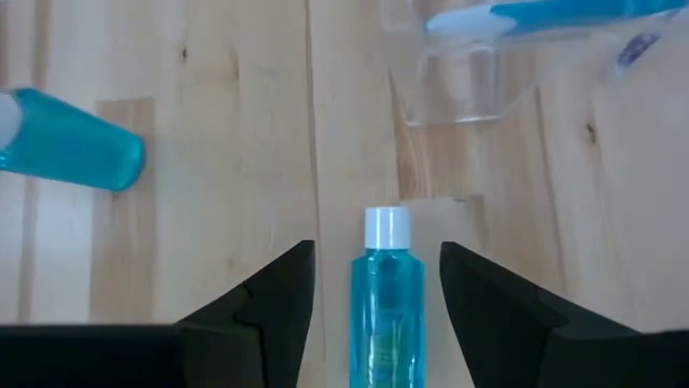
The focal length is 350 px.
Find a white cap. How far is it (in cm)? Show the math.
Pixel: (388, 229)
Edges: (365, 227), (409, 227)
Span in the image = 409 - 365 = 44 px
Physical span ≈ 2.1 cm
Depth = focal length · physical span / span in the image = 350 · 2.1 / 44 = 16.7 cm
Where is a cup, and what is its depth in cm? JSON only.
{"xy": [463, 92], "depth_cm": 18.6}
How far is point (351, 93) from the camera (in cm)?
19.2
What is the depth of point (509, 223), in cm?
17.7
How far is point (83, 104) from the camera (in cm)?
20.6
